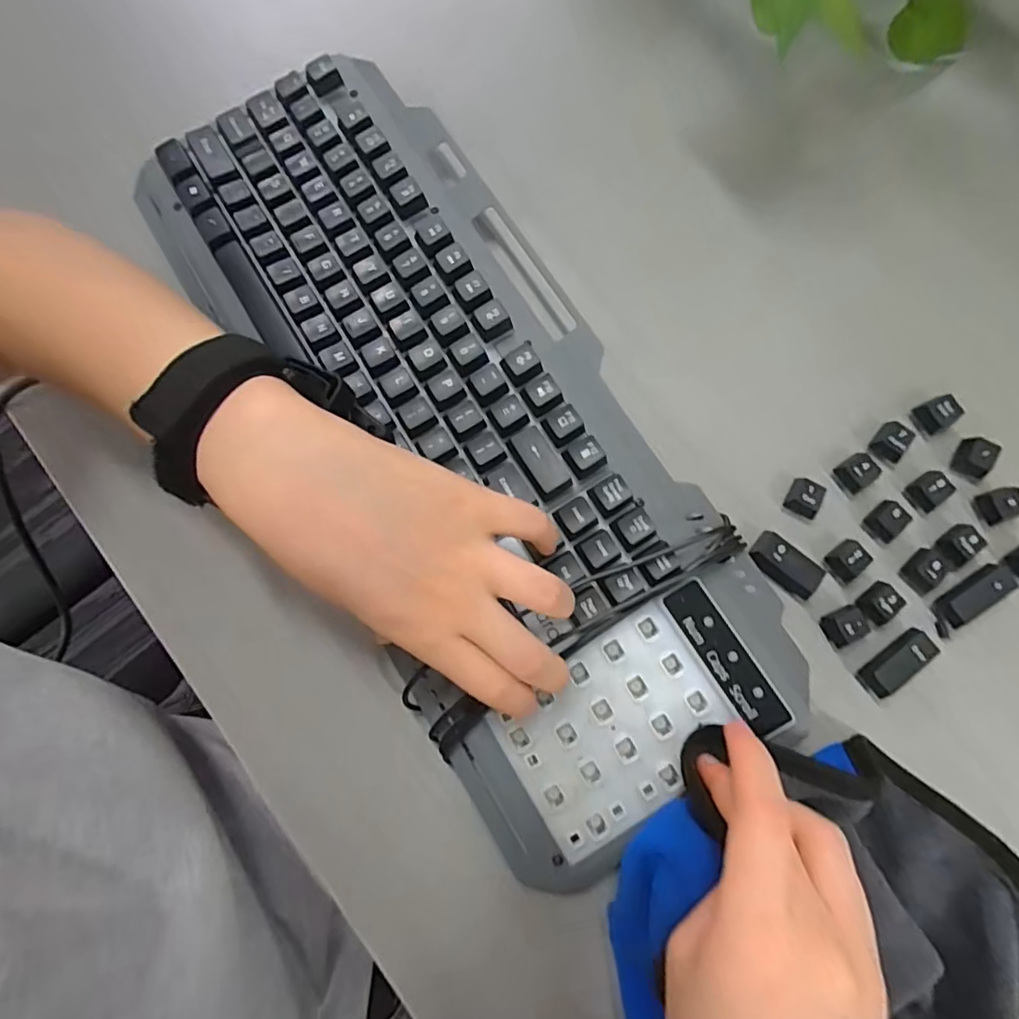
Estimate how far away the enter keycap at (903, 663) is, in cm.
26.8
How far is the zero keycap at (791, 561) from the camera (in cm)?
28.0
